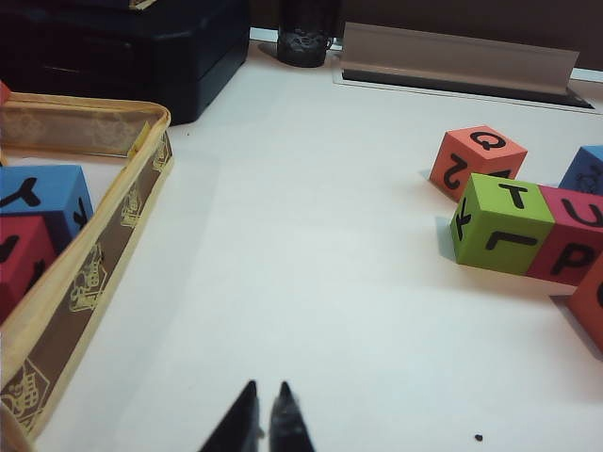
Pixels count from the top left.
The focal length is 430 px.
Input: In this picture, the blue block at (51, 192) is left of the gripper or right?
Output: left
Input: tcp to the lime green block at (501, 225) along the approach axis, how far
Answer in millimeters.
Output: 194 mm
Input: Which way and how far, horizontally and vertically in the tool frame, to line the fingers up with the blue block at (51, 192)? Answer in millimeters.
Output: 140 mm left; 23 mm down
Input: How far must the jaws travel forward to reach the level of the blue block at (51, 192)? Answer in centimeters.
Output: 15.9 cm
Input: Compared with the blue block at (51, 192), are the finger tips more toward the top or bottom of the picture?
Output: bottom
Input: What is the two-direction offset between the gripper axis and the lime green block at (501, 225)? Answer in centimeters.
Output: 13.8 cm right; 6.2 cm down
